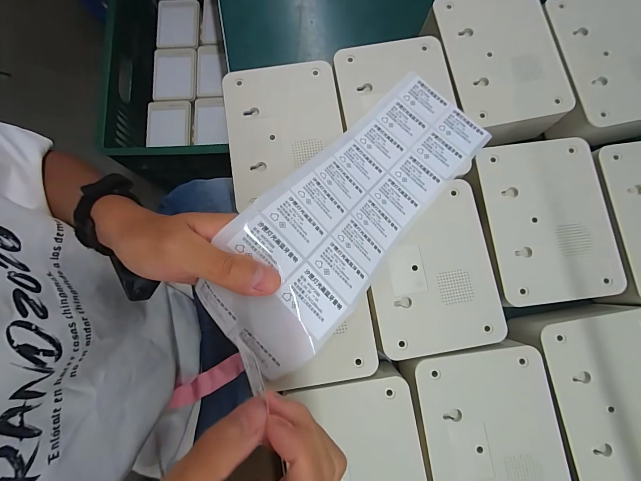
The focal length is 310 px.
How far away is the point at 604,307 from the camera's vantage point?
256mm

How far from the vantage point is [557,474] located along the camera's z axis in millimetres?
234

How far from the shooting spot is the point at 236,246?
194 mm

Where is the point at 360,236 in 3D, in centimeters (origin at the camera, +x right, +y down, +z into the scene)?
(3.0, -0.3, 23.8)

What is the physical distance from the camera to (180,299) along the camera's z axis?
0.437m

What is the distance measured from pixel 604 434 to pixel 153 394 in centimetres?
40.5

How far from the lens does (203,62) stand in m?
0.758

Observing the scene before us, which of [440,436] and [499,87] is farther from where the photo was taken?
[499,87]

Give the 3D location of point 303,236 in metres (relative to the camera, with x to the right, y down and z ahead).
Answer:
(-0.012, -0.003, 0.209)

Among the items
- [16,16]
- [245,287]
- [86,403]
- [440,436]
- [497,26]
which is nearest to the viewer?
[245,287]

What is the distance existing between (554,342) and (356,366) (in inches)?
6.32

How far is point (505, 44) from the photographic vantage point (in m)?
0.293

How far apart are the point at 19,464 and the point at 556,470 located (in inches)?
14.99

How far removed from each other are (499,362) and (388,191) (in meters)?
0.164

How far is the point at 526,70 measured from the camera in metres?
0.288

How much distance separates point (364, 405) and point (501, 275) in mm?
155

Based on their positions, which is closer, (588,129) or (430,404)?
(430,404)

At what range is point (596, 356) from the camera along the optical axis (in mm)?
250

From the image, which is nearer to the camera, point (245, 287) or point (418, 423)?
point (245, 287)

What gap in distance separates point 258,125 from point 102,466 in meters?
0.326

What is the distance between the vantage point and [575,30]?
0.294m

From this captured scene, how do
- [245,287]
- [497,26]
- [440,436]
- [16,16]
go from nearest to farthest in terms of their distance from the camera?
1. [245,287]
2. [440,436]
3. [497,26]
4. [16,16]

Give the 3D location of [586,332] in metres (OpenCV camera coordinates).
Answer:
(0.215, 0.075, 0.252)
